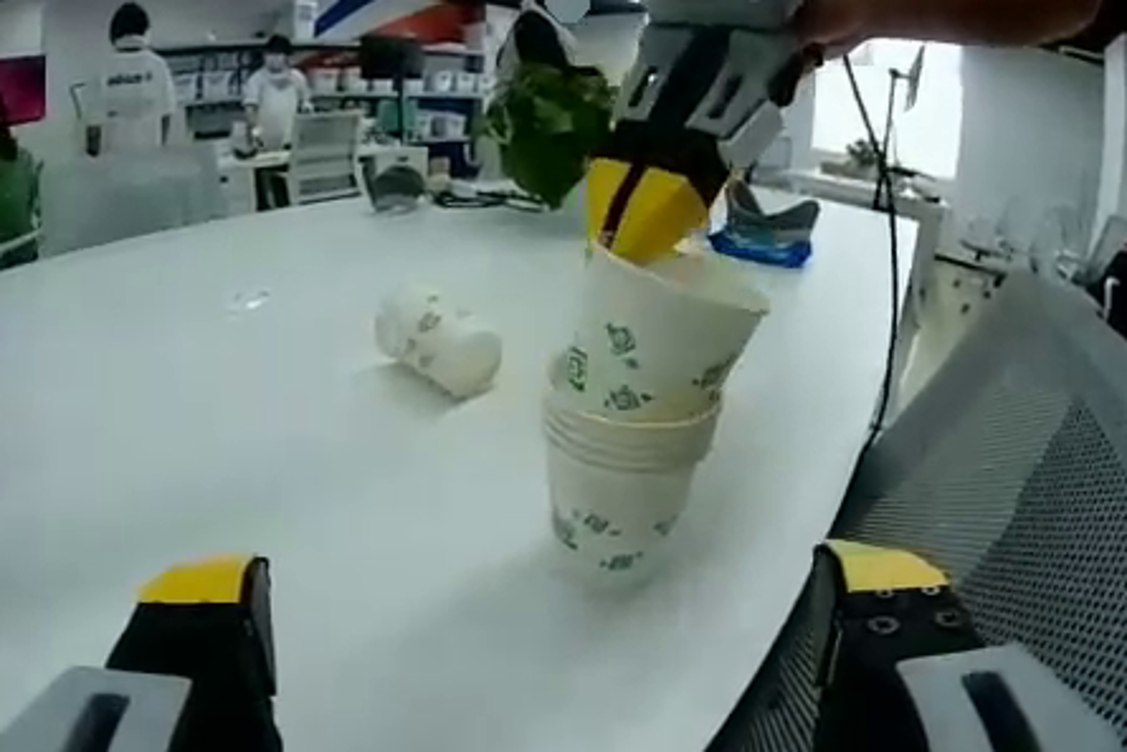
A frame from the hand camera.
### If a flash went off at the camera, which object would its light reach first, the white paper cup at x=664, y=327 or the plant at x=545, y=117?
the white paper cup

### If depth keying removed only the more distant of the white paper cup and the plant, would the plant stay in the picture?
no

